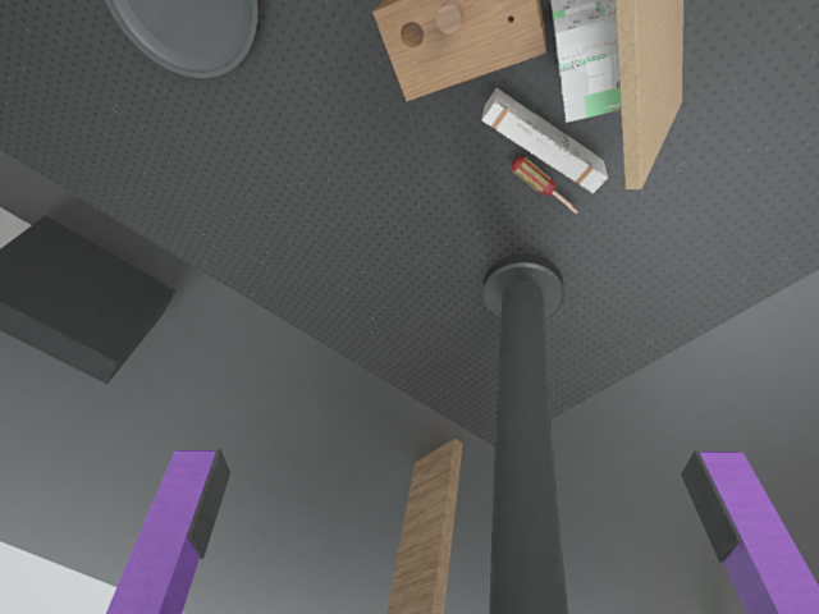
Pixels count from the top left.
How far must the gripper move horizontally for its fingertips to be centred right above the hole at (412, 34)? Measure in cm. 6.7
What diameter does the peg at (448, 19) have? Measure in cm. 1.7
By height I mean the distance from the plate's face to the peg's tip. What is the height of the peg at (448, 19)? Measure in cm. 2.2
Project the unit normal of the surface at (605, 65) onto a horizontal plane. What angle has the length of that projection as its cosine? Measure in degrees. 90
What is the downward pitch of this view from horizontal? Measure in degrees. 48
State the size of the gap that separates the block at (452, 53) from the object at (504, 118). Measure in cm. 3.5
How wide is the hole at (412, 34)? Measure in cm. 1.7
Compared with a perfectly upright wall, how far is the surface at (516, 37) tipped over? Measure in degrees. 90
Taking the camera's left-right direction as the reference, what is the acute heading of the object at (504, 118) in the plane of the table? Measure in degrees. 29
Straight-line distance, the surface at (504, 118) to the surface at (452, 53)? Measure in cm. 8.5
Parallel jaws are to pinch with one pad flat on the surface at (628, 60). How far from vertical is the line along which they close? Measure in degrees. 21
